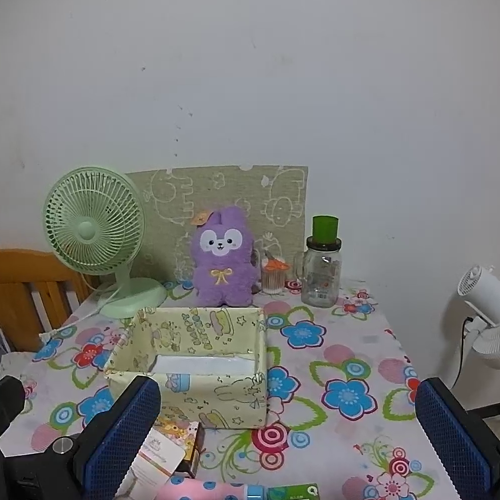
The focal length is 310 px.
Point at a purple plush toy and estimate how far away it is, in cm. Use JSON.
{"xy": [224, 277], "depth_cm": 62.9}
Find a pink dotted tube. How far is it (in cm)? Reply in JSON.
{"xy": [182, 491], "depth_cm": 26.3}
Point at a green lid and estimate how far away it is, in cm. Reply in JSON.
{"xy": [323, 225], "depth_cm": 59.8}
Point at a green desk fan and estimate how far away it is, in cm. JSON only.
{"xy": [93, 214], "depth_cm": 45.7}
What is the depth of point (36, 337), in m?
0.797
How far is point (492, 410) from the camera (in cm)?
115.6
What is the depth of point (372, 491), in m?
0.288
